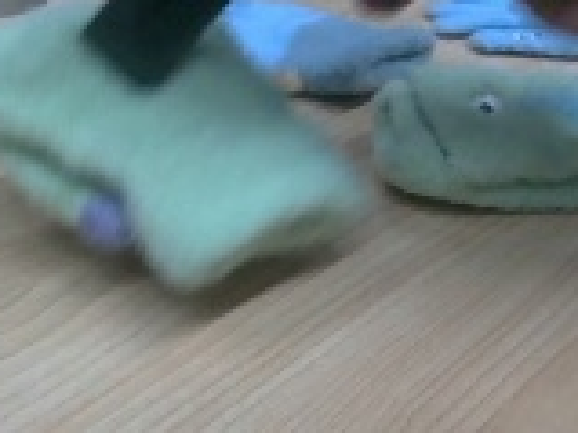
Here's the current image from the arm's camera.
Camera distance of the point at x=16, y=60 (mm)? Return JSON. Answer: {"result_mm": 213}
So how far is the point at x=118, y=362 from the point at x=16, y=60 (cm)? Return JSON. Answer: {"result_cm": 8.7}
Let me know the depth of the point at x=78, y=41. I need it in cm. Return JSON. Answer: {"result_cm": 21.3}
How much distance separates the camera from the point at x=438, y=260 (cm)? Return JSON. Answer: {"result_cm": 22.9}
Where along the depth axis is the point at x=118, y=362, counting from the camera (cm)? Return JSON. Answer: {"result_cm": 19.3}
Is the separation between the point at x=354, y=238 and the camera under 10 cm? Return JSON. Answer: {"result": false}
